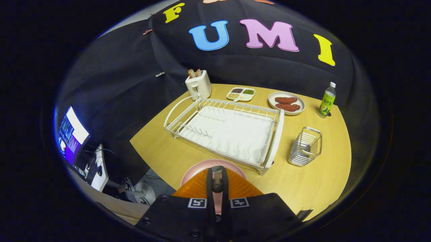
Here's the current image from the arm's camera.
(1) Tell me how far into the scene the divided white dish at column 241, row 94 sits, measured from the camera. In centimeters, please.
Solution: 60.2 cm
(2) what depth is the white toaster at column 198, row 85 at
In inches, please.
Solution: 21.9 in
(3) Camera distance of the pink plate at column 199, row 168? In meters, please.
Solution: 0.320 m
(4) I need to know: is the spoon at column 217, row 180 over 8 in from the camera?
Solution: no
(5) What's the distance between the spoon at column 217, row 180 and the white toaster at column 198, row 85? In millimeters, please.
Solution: 559 mm
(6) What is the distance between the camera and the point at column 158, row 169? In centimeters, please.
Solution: 35.5 cm
